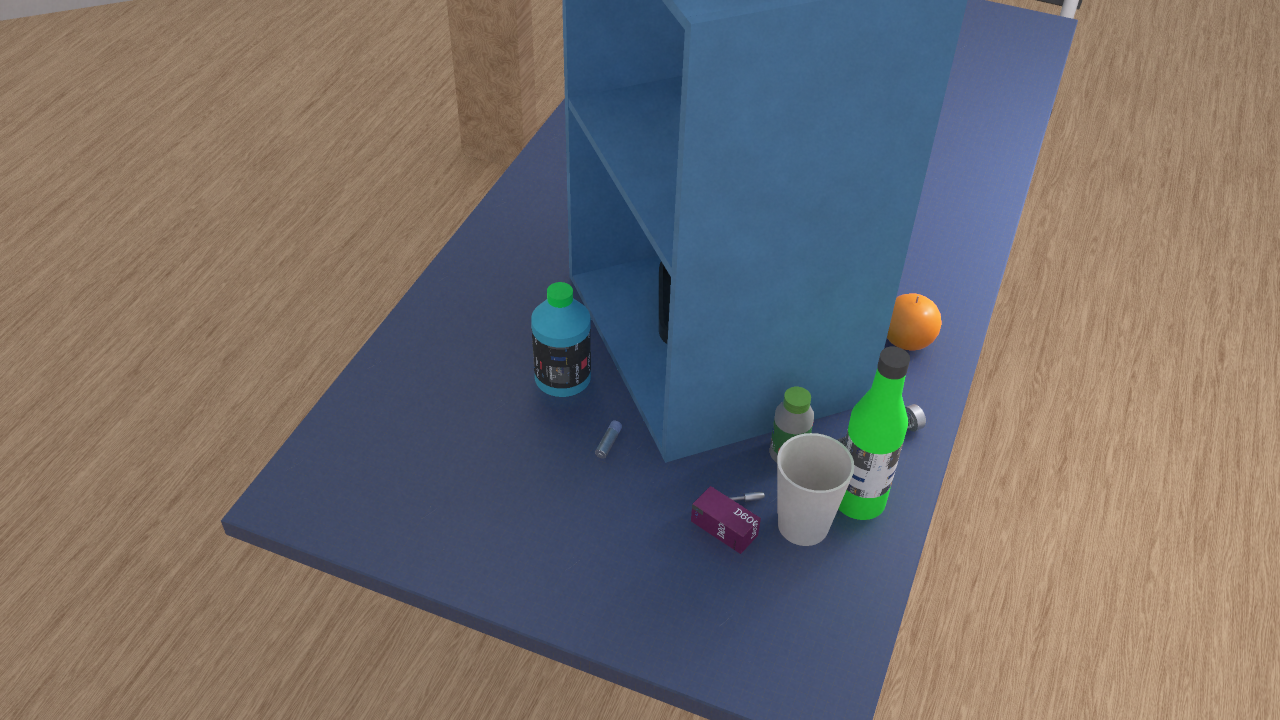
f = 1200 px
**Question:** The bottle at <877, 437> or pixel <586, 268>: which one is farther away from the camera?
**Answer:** Pixel <586, 268>

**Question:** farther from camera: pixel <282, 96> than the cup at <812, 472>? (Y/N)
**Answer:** Y

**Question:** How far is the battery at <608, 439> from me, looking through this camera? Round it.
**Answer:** 1.4 m

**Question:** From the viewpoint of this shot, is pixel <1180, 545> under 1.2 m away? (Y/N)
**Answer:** N

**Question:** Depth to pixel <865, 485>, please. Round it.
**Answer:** 1.3 m

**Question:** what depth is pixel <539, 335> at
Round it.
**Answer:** 1.4 m

